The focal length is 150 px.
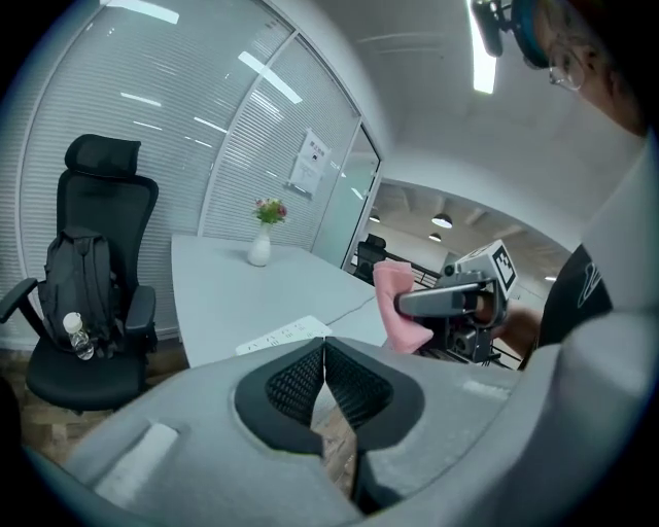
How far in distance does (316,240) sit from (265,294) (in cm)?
126.6

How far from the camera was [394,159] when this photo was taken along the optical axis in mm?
2256

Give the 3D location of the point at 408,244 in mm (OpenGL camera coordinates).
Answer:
(2376, 502, -4308)

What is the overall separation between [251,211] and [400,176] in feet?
7.680

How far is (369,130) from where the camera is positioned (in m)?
1.612

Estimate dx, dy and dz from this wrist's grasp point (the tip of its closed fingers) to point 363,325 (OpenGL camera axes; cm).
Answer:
(11.5, -17.1, -39.8)

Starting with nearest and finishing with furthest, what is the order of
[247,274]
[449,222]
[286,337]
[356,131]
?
[286,337], [247,274], [356,131], [449,222]

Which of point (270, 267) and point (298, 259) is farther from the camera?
point (298, 259)

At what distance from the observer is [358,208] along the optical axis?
7.524 feet

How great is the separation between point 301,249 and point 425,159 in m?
2.463

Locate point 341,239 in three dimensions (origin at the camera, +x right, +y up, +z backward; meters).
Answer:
(0.186, 0.318, -2.214)

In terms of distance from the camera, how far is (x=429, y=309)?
0.147 metres

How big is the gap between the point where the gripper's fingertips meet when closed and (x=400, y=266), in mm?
112

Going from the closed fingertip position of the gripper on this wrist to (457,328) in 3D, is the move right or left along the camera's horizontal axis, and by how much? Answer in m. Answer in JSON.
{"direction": "right", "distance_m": 0.162}

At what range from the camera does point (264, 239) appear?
66.8 centimetres

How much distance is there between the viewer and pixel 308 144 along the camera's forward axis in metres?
1.101

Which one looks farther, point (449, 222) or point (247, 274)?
point (449, 222)

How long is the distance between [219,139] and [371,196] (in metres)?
2.186

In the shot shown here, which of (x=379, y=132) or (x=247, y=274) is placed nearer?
(x=247, y=274)

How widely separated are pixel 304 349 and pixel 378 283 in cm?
11.3

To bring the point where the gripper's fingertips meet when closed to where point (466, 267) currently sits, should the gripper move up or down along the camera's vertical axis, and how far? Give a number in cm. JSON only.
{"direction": "up", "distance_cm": 4.5}

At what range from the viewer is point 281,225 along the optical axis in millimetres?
1251

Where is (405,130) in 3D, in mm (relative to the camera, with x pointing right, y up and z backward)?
(1386, 2375, -2136)

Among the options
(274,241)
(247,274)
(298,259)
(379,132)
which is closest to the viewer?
(247,274)

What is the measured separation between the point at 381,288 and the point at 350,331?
0.337 metres

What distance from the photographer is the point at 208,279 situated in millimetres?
426

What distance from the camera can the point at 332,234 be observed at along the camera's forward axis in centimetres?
194.3
